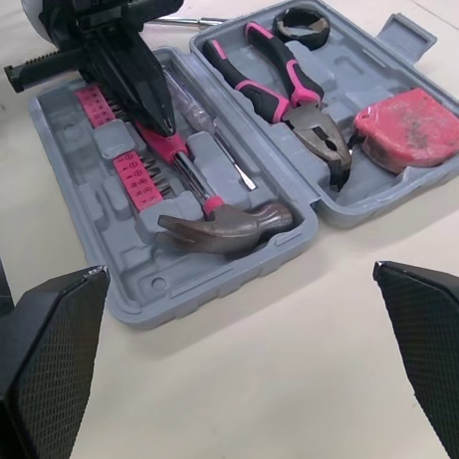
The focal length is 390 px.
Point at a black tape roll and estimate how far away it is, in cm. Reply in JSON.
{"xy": [301, 22], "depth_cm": 32.9}
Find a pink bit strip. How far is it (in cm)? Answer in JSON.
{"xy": [127, 163], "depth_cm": 24.5}
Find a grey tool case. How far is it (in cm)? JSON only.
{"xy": [172, 284], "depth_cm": 21.2}
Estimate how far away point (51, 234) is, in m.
0.24
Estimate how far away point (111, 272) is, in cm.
21.0
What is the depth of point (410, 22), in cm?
27.2
